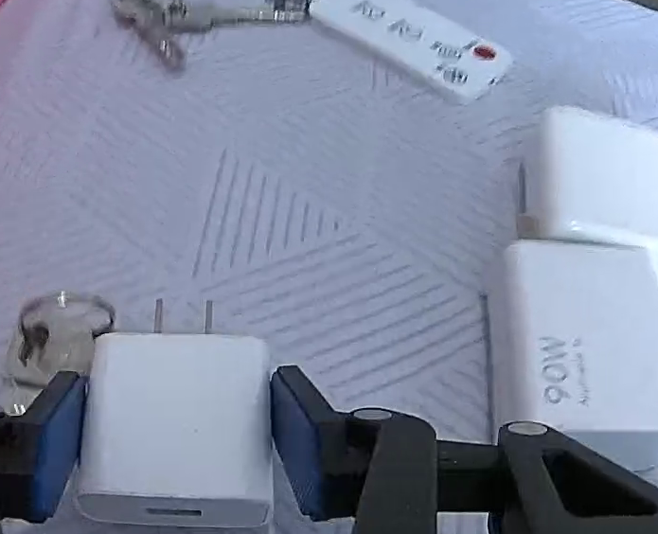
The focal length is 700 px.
* **deeper object, the charger @ (176, 438) vs pixel (347, 326):** pixel (347, 326)
* **the counter @ (280, 215) z-depth:** 22.6 cm
* **farther from camera (pixel (175, 359) vs pixel (500, 172)):** pixel (500, 172)
* **distance camera to pixel (291, 151):** 24.4 cm
* **greater camera distance (pixel (102, 530), pixel (328, 8)):** pixel (328, 8)
* **viewer distance to pixel (122, 487):** 11.6 cm
